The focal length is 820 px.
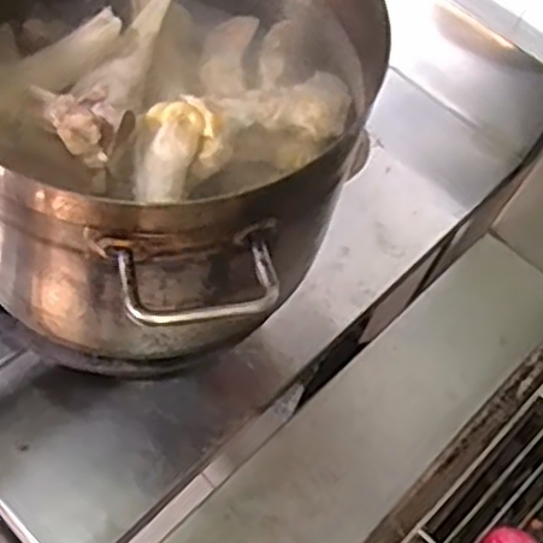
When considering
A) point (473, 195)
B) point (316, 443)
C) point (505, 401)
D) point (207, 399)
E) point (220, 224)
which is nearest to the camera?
point (220, 224)

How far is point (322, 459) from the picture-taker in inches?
34.86

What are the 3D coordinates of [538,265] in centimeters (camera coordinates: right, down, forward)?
(32.9, -0.8, 105.8)

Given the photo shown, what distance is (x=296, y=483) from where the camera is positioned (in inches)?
33.94

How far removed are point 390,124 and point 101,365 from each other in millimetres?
547

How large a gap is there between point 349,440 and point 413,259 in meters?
0.212

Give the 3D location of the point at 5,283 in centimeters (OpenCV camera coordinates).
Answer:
(-21.6, 1.0, 64.9)

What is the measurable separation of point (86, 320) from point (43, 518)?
9.63 inches

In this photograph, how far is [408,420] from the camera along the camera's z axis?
93.8 cm

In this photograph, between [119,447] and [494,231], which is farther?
[494,231]

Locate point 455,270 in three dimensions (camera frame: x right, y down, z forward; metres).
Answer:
(0.222, -0.002, 1.027)

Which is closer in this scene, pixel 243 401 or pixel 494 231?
pixel 243 401

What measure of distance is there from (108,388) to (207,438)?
0.106 m

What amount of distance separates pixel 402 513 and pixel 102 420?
0.289 metres

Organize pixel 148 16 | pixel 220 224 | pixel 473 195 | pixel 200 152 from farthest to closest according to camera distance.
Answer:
pixel 473 195 > pixel 148 16 > pixel 200 152 > pixel 220 224

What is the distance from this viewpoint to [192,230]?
1.593 ft

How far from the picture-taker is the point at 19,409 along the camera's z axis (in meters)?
0.772

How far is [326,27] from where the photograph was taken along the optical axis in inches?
25.26

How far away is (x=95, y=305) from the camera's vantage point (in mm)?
569

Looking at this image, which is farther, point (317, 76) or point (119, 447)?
point (119, 447)

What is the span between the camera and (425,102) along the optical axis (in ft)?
3.418

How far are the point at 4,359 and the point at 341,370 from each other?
391mm

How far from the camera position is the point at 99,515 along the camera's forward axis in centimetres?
73.2
